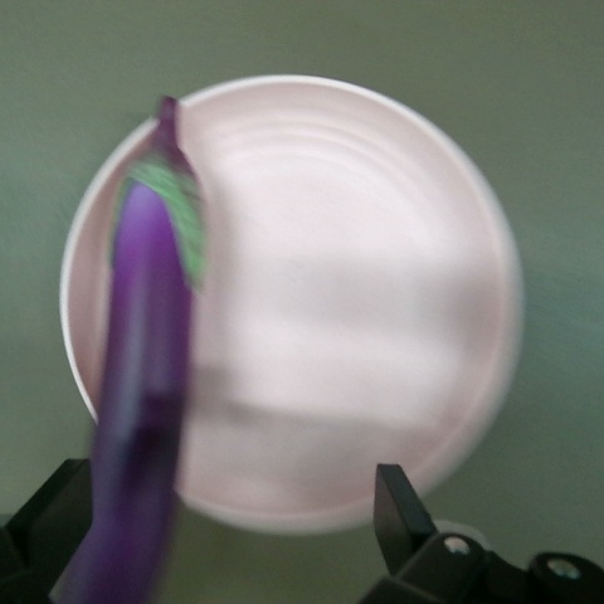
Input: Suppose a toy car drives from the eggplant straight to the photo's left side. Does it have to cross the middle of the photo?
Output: no
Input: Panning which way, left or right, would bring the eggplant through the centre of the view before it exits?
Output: left
